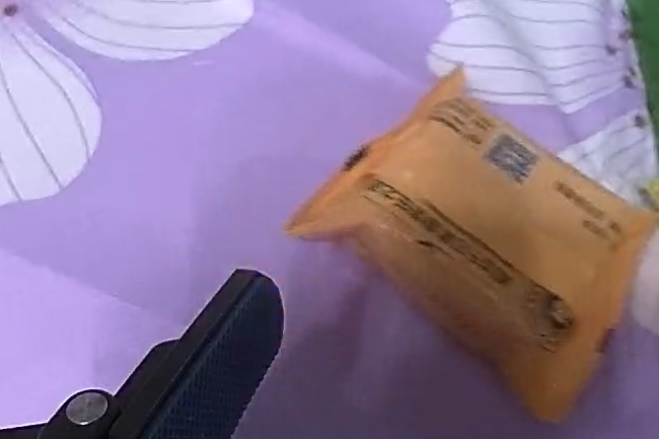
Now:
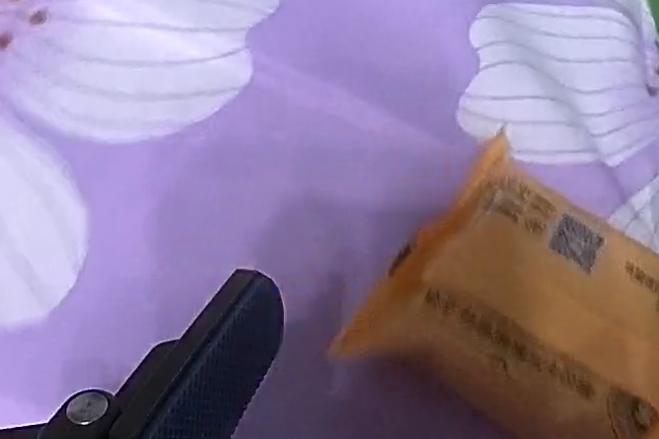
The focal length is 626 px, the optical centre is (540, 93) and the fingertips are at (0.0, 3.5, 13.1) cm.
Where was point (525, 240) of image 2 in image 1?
[463, 148]
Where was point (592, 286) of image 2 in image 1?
[521, 194]
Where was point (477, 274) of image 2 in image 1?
[415, 171]
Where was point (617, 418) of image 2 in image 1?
[533, 311]
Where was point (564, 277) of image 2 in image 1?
[495, 183]
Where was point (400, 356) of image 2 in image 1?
[341, 235]
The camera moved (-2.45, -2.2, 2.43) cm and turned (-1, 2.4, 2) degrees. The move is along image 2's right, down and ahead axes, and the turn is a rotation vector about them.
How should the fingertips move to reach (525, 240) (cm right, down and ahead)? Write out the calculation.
In image 1: (463, 148)
Lens distortion: small
Without the rotation = (463, 148) rotated by (1, -2.4, -2) degrees = (438, 140)
Shift in y = 140 - 240 = -100 px
Pixels from centre = 140 - 93 = 47 px
Depth = (focal length × move down - pixels from centre × move ahead) / shift = (626 × (-2.2) - 47 × 2.43) / (-100) = (-1377.2 - 114.21) / (-100) = -1491.41 / (-100) = 14.9 cm
Right of the camera = (x - centre x) × depth / focal length = (525 - 540) × 14.9 / 626 = -0.4 cm
Down from the camera = (y - centre y) × depth / focal length = (240 - 93) × 14.9 / 626 = 3.5 cm
Offset = (right, down, depth) - fingertips = (-0.4, 3.5, 14.9) - (0.0, 3.5, 13.1) = (-0.4, 0.0, 1.8) cm
Between the fingers? no
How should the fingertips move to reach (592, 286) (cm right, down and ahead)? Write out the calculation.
In image 1: (521, 194)
Lens distortion: small
Without the rotation = (521, 194) rotated by (1, -2.4, -2) degrees = (498, 184)
Shift in y = 184 - 286 = -102 px
Pixels from centre = 184 - 93 = 91 px
Depth = (focal length × move down - pixels from centre × move ahead) / shift = (626 × (-2.2) - 91 × 2.43) / (-102) = (-1377.2 - 221.13) / (-102) = -1598.33 / (-102) = 15.7 cm
Right of the camera ≈ 1.4 cm
Down from the camera ≈ 5.0 cm
Offset = (right, down, depth) - fingertips = (1.4, 5.0, 15.7) - (0.0, 3.5, 13.1) = (1.4, 1.5, 2.6) cm
Between the fingers? no
